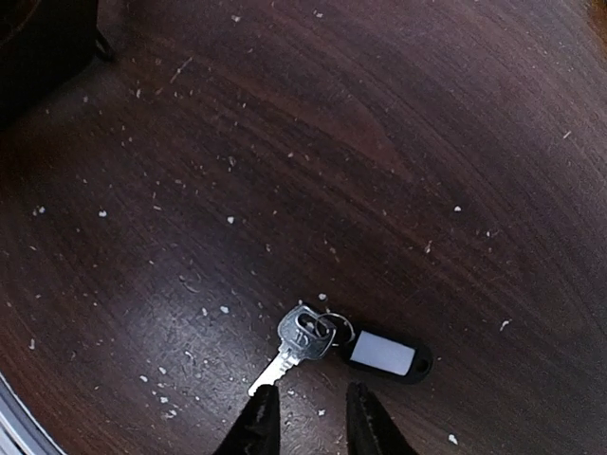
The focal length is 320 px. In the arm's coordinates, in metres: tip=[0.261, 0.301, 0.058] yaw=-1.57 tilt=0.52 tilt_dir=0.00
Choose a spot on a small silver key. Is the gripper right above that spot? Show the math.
Small silver key: at (306, 336)
Where the gripper would land: (311, 356)
Gap right in the picture ≈ -0.002 m
Gap up in the picture ≈ 0.010 m
Picture right, in the arm's axes = (cos(yaw), sin(yaw)) = (cos(-1.57), sin(-1.57)) = (0.001, -1.000)
Picture up, in the arm's axes = (-sin(yaw), cos(yaw)) = (1.000, 0.001)
Move = gap right · picture right + gap up · picture up = -0.002 · (0.001, -1.000) + 0.010 · (1.000, 0.001) = (0.010, 0.002) m
New position = tip + move = (0.261, 0.301) + (0.010, 0.002) = (0.271, 0.303) m
Length of the move = √(0.010² + 0.002²) = 0.010 m
Lined up (within 0.02 m)? 0.010 < 0.02, so yes
